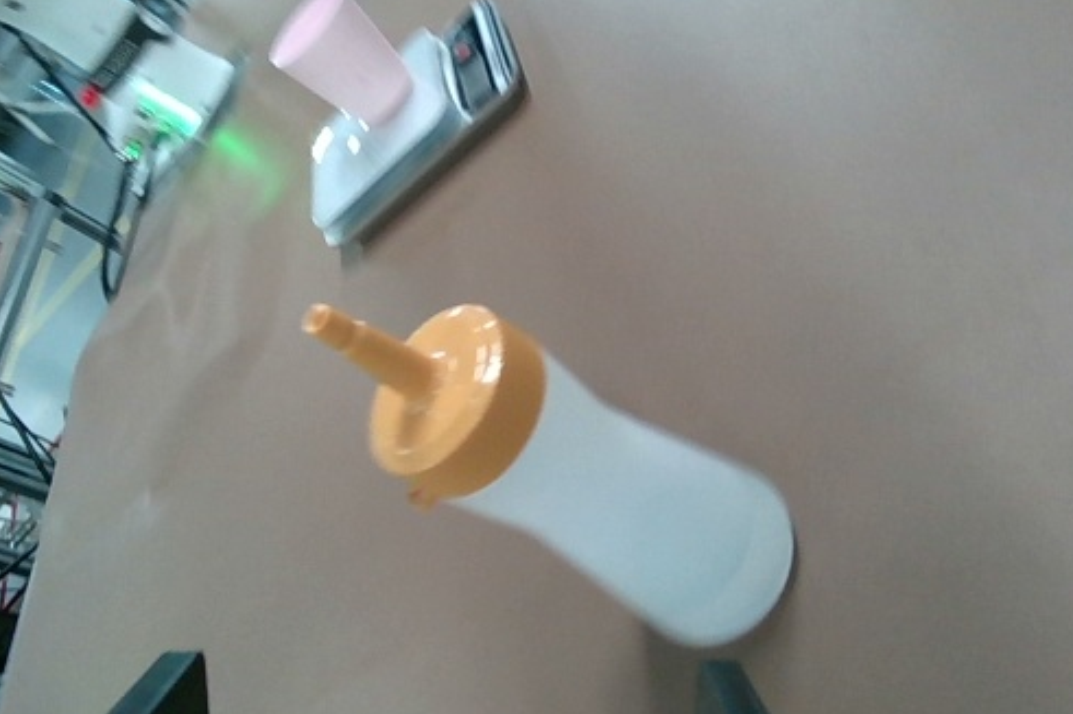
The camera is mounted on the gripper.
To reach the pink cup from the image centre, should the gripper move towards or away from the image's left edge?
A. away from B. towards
B.
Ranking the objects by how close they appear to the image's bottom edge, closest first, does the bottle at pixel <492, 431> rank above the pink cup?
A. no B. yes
B.
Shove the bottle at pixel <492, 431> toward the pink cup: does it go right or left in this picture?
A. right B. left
B.
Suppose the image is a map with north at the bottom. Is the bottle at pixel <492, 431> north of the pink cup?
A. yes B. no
A.
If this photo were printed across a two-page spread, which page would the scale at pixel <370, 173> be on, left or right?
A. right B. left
B.
